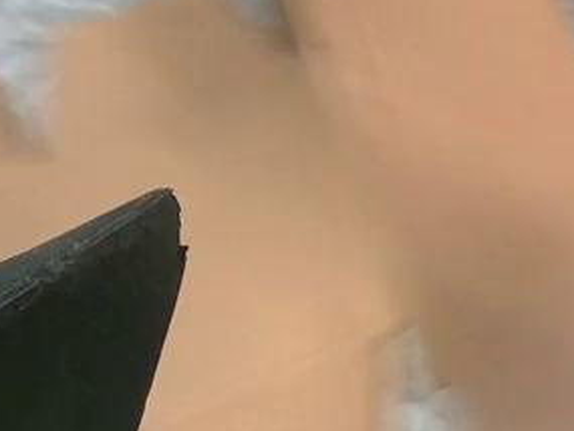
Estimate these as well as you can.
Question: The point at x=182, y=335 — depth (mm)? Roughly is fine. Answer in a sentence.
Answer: From where the picture was taken, the point at x=182, y=335 is about 294 mm away.

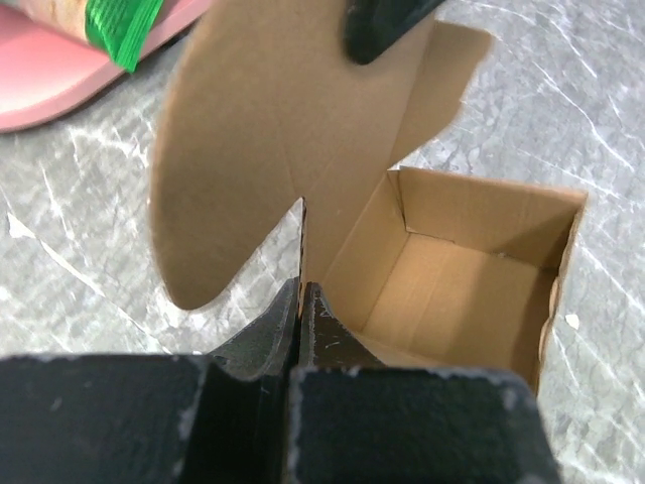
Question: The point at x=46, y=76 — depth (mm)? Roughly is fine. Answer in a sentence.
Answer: From where the picture was taken, the point at x=46, y=76 is about 298 mm away.

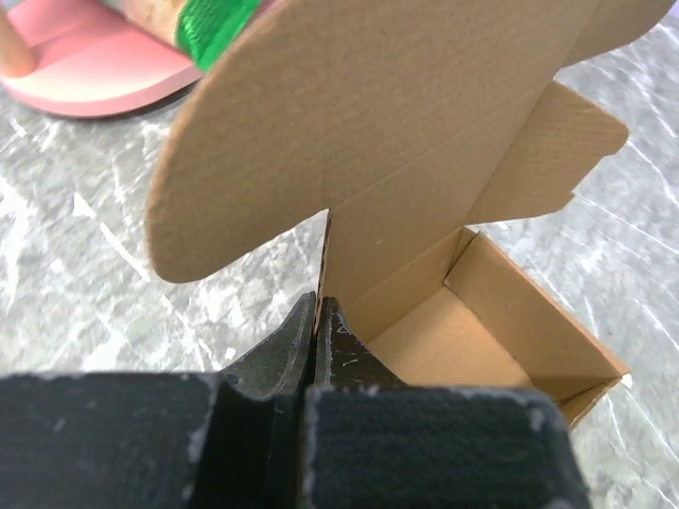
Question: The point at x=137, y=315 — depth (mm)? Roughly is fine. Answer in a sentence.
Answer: From where the picture was taken, the point at x=137, y=315 is about 262 mm away.

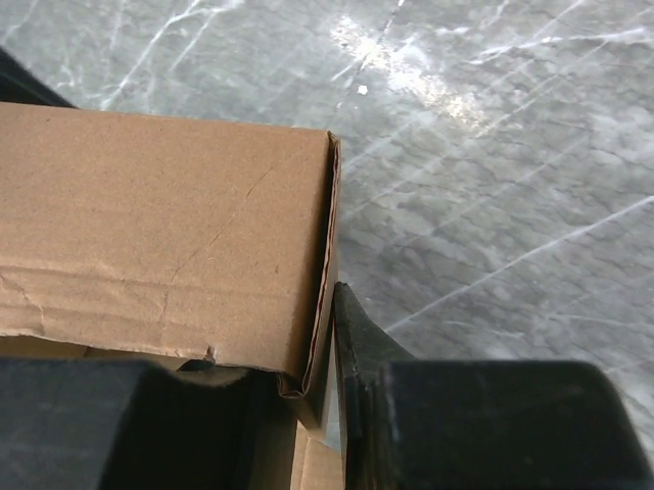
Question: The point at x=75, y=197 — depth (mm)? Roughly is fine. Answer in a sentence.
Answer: From where the picture was taken, the point at x=75, y=197 is about 88 mm away.

